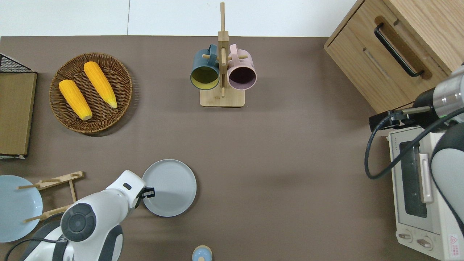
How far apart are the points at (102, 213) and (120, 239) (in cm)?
9.8
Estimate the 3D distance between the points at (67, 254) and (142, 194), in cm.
24.1
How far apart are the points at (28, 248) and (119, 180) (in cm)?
21.0
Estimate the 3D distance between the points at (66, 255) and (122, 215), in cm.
12.6
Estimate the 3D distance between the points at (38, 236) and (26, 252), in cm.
3.1
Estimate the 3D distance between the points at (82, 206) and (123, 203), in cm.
11.3
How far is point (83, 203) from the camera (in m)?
0.497
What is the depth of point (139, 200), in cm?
70.3
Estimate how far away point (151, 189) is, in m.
0.748
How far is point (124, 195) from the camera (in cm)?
61.2
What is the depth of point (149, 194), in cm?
75.2
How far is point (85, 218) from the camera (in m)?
0.483
